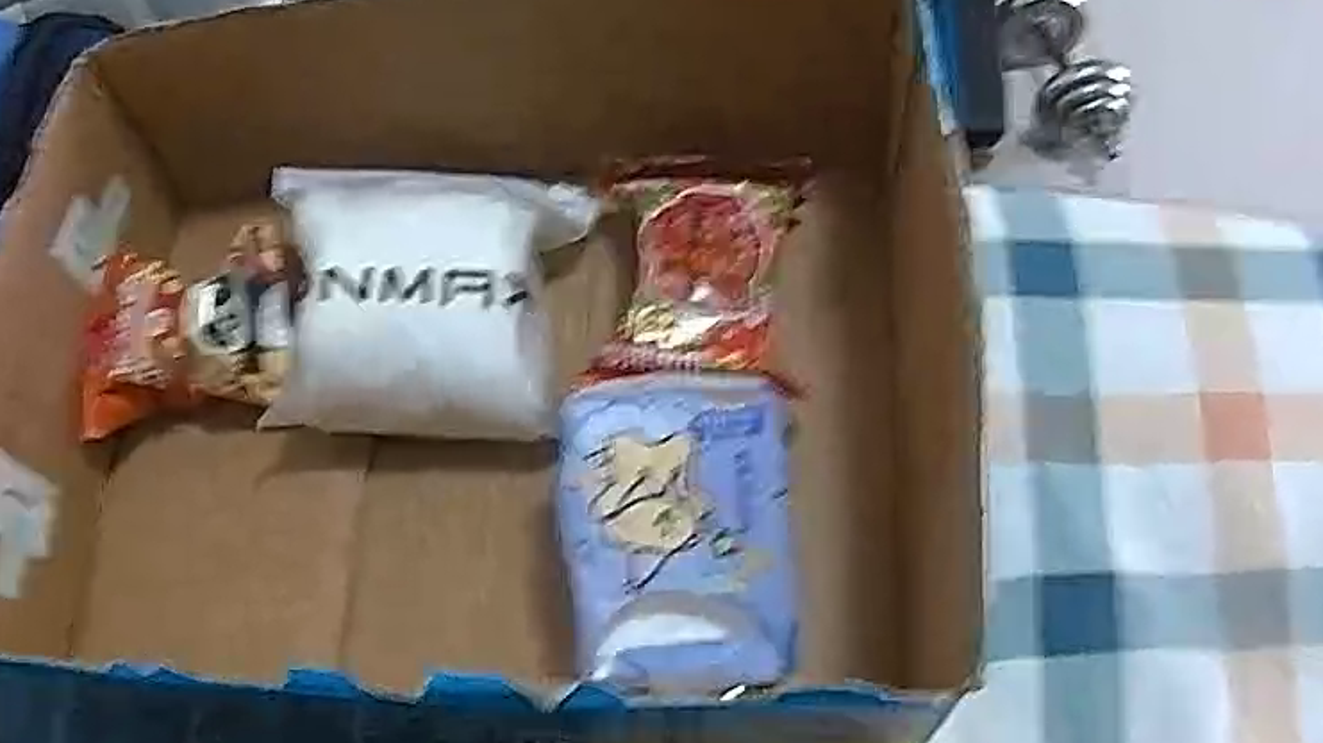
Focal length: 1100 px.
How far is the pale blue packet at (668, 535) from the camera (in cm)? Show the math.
True span ≈ 7.2 cm
Edge pixels: (559, 541), (792, 529)
Span in pixels = √((792 - 559)² + (541 - 529)²) = 233 px
Distance from the camera = focal length × true span / span in pixels = 1100 × 7.2 / 233 = 34.0 cm
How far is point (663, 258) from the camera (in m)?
0.39
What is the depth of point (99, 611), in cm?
40.4
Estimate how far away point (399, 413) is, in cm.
38.9
